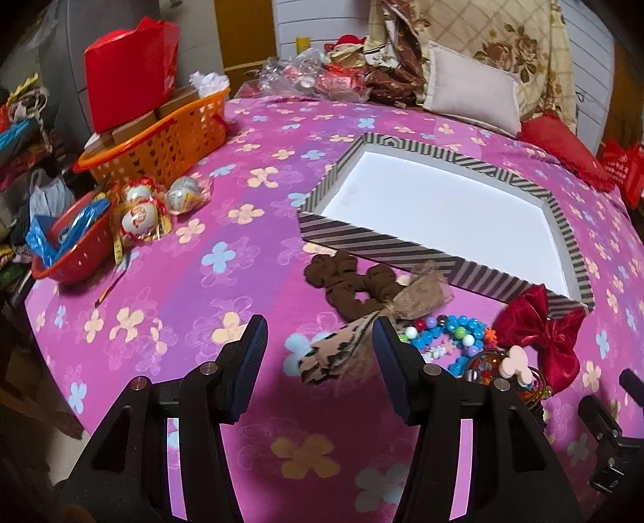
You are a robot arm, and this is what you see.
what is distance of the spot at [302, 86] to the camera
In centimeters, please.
around 72.4 cm
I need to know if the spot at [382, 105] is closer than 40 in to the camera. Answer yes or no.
yes
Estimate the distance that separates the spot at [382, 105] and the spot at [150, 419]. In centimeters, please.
around 96.0 cm
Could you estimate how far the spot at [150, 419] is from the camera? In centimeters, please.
around 5.2 cm
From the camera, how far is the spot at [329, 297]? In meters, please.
around 0.196 m
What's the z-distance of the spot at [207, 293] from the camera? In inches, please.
around 8.3 in
